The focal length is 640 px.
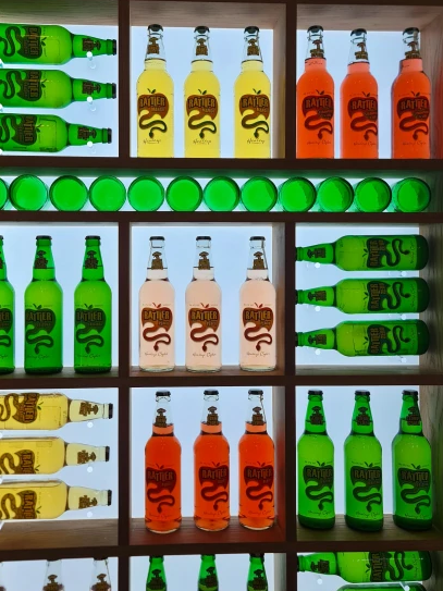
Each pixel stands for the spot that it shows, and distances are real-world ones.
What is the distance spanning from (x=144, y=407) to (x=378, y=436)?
566 mm

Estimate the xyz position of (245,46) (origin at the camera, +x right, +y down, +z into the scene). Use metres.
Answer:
(0.05, -0.54, 1.36)

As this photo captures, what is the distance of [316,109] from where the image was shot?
4.45ft

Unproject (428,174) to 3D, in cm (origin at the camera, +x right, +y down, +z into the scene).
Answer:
(46, -27, 143)

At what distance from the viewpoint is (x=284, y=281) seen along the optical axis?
1.33 metres

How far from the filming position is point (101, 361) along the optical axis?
1.34 meters

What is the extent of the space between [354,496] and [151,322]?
57 cm

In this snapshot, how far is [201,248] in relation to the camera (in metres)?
1.37

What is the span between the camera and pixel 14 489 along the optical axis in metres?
1.34

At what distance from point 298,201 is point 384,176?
245mm

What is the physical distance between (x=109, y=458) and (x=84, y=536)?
0.17m

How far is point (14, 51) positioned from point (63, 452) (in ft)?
2.77

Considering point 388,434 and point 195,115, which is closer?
point 195,115

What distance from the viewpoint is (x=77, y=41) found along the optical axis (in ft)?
4.39

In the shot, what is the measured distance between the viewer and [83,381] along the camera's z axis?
1.28 meters

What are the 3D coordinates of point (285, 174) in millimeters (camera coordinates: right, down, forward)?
(139, -261, 1379)

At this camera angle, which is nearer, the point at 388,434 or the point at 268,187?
the point at 268,187

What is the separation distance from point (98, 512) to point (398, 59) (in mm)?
1278

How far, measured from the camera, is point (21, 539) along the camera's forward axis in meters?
1.34

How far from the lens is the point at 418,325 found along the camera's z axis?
4.61 ft
